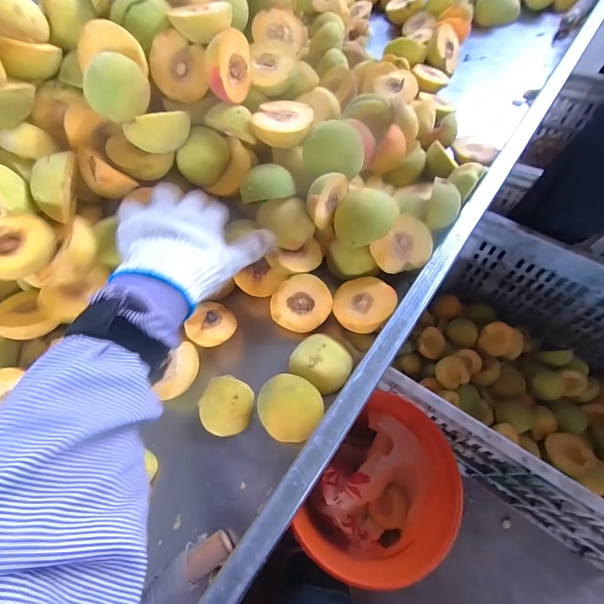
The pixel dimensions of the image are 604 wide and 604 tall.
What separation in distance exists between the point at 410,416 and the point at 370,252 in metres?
0.30

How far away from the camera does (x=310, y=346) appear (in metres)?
0.35

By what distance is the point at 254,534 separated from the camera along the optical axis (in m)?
0.26

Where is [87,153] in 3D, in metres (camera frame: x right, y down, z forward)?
(-0.216, -0.149, 0.349)

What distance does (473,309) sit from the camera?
30.08 inches

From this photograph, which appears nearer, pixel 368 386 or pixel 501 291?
pixel 368 386

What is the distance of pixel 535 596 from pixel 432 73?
2.840 ft

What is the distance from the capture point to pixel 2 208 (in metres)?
0.31

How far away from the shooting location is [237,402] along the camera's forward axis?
0.34 meters

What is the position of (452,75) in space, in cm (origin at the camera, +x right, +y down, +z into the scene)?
(25.3, -38.1, 58.4)

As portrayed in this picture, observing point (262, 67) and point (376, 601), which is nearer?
point (262, 67)

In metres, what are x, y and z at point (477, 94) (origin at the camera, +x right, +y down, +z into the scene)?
(0.287, -0.339, 0.567)

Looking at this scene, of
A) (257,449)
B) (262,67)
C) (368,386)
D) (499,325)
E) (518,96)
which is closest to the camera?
(368,386)

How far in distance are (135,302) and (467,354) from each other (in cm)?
60.9

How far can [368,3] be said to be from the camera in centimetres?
65.1

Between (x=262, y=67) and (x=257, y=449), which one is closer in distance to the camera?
(x=262, y=67)

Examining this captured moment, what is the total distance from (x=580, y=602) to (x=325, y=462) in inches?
25.29

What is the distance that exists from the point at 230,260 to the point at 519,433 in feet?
1.88

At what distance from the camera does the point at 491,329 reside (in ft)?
2.24

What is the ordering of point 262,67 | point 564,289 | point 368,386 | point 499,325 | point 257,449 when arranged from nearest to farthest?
point 368,386 < point 262,67 < point 257,449 < point 564,289 < point 499,325

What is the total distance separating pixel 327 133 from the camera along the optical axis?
0.36 meters

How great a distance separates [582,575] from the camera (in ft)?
1.92

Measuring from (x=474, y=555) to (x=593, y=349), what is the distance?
0.43m
